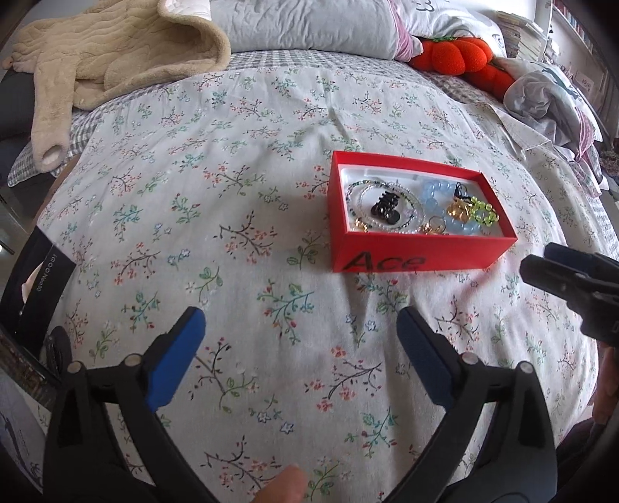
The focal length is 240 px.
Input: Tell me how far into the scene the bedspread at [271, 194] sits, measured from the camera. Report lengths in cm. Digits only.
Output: 24.3
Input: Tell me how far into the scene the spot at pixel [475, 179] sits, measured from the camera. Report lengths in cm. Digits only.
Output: 20.7
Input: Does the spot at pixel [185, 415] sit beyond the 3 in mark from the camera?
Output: yes
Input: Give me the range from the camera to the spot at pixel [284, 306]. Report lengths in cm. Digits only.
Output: 18.6
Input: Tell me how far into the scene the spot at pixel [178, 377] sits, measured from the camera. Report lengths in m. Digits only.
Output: 0.075
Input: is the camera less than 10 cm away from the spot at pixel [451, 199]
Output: no
